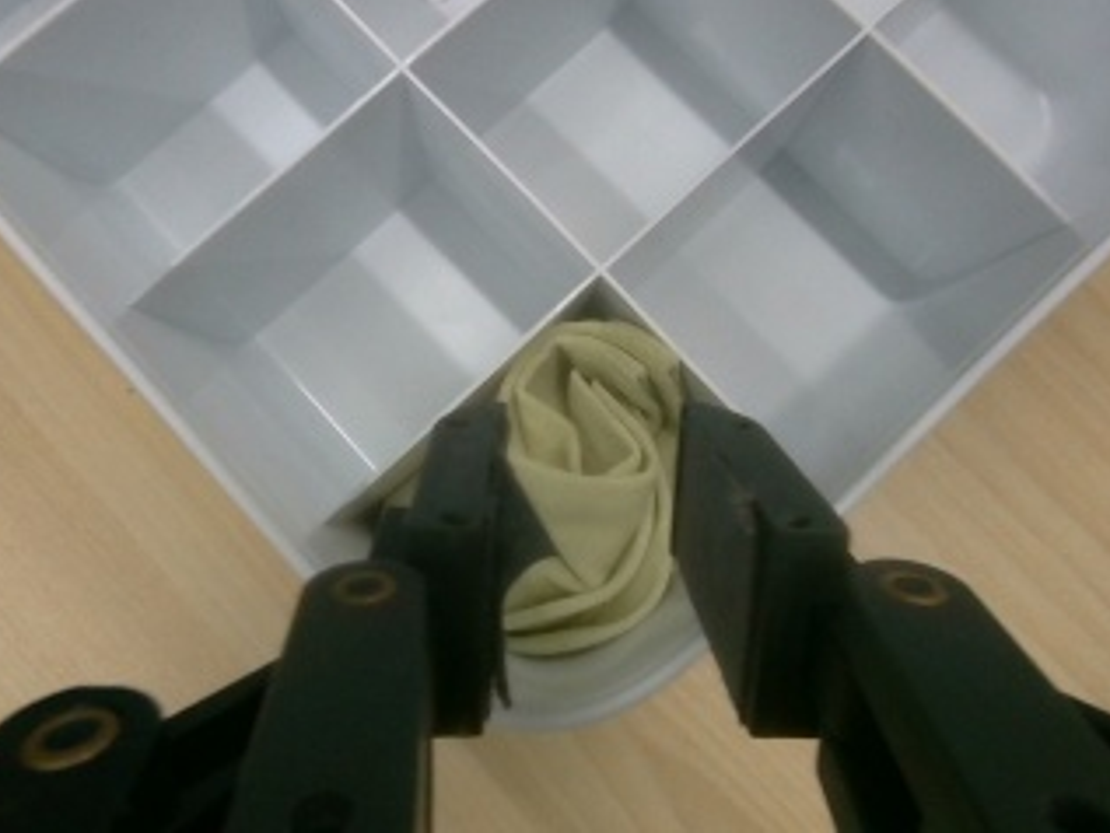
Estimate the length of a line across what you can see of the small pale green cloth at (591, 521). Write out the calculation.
Physical size ≈ 6.4 cm
Opposite edges: (591, 323), (591, 645)
Size in pixels = 645 - 323 = 322 px
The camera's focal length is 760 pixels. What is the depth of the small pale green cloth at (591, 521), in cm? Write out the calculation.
Depth = focal length · physical size / size in pixels = 760 · 6.4 / 322 = 15.1 cm
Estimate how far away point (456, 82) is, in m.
0.185
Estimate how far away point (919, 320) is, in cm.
19.9
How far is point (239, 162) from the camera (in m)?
0.216
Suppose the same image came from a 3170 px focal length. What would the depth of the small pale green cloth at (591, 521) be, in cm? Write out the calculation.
Depth = focal length · physical size / size in pixels = 3170 · 6.4 / 322 = 63.0 cm
